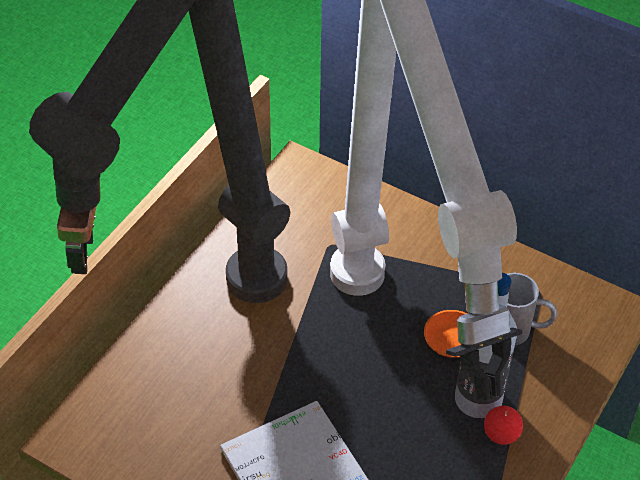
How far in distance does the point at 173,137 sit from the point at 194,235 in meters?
0.958

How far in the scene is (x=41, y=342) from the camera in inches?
80.28

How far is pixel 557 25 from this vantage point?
2.089 metres

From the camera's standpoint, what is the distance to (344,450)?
199.8 cm

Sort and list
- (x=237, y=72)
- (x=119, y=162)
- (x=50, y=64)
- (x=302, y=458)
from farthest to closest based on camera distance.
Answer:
(x=50, y=64) → (x=119, y=162) → (x=302, y=458) → (x=237, y=72)

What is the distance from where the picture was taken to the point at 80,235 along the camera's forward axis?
67.91 inches

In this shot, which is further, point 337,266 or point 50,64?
point 50,64

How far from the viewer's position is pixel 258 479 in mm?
1963

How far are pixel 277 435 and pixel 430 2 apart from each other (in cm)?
77.0

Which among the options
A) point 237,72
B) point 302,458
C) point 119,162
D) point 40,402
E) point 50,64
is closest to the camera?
point 237,72

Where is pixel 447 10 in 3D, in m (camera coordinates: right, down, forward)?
(0.215, -0.386, 2.193)

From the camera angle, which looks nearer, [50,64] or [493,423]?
[493,423]

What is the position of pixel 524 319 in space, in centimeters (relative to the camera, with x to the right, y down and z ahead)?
(32.8, 12.8, 209.4)

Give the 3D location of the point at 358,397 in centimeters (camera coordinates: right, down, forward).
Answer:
(6.1, 25.1, 207.6)

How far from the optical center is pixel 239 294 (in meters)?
2.188

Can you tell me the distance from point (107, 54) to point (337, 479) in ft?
2.427

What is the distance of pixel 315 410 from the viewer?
80.46 inches

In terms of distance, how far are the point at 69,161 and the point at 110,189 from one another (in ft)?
5.115

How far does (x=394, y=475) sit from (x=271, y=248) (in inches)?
16.75

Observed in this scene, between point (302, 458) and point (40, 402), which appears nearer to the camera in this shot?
point (302, 458)

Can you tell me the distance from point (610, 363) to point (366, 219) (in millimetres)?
466

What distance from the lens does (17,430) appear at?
82.25 inches

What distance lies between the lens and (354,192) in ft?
6.661
